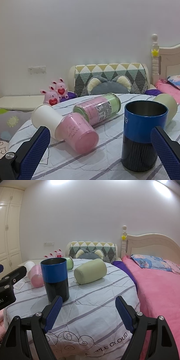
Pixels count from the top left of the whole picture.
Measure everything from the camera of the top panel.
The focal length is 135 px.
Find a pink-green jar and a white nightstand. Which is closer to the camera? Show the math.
Pink-green jar: at (100, 109), depth: about 34.3 cm
White nightstand: at (15, 102), depth: about 127.7 cm
Comparison: 34.3 < 127.7
Answer: pink-green jar
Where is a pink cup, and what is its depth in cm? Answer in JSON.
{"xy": [78, 134], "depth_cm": 23.0}
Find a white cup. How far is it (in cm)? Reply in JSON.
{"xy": [46, 120], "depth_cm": 28.2}
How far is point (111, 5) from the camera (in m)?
1.180
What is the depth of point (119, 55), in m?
1.324
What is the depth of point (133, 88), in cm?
112.9
